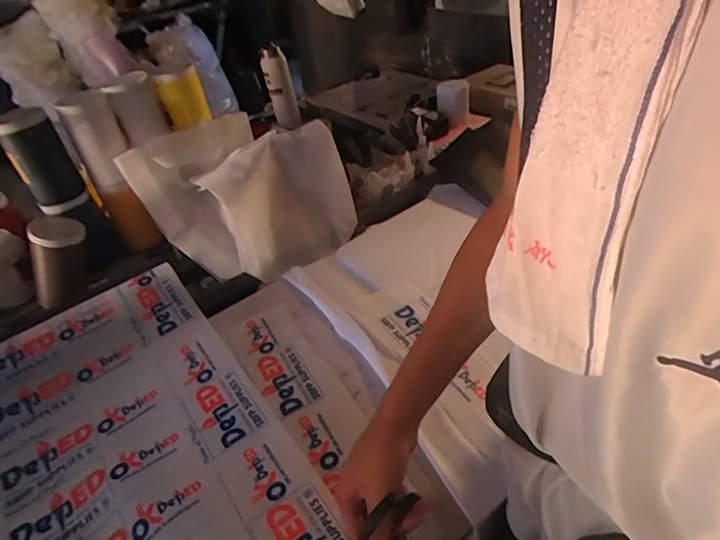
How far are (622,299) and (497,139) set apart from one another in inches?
36.20

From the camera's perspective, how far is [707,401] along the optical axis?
0.761ft

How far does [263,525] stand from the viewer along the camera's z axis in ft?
1.774

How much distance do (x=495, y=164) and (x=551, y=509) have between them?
78.9 centimetres

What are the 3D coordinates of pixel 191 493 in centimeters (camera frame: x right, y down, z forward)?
(-21.2, 28.1, 58.7)

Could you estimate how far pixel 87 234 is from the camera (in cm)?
93.7

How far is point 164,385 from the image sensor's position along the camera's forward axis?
0.738 metres

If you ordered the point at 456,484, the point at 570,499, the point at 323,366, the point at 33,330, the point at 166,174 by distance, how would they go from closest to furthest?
the point at 570,499, the point at 456,484, the point at 323,366, the point at 33,330, the point at 166,174

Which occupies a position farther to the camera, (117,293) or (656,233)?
(117,293)

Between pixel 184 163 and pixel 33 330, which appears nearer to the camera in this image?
pixel 33 330

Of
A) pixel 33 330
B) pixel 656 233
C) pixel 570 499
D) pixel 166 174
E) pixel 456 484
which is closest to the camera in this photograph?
pixel 656 233

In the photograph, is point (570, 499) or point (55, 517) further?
point (55, 517)

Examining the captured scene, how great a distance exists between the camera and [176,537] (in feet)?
1.797

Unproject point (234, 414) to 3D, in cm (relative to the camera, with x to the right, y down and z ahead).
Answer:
(-18.2, 21.1, 68.0)

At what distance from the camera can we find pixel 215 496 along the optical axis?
0.579 m

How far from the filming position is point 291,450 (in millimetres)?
632

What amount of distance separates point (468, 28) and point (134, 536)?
7.300ft

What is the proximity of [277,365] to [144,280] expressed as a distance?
0.339 meters

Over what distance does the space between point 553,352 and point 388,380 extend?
42.8cm

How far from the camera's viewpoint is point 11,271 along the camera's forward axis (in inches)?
36.27

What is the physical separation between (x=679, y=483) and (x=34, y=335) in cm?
94.0

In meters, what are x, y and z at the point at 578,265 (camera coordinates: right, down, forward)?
(0.123, -0.003, 0.262)

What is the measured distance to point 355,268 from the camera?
94.2cm
